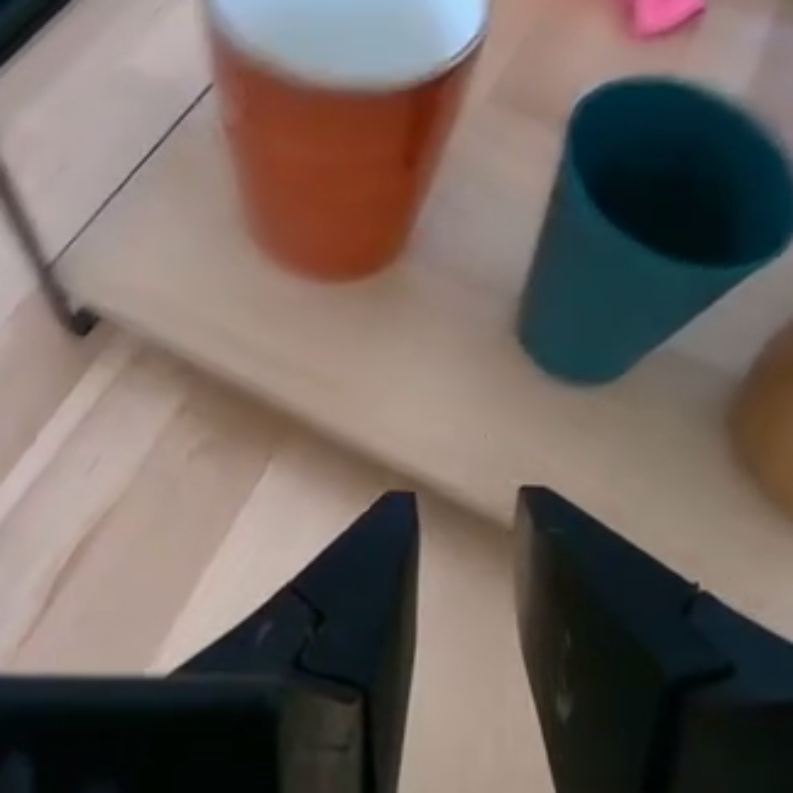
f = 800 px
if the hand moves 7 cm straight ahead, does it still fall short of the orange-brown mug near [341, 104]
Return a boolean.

true

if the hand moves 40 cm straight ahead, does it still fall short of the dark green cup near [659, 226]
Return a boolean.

false

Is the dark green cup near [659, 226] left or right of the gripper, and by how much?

9.5 cm right

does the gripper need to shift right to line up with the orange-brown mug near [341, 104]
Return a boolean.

false

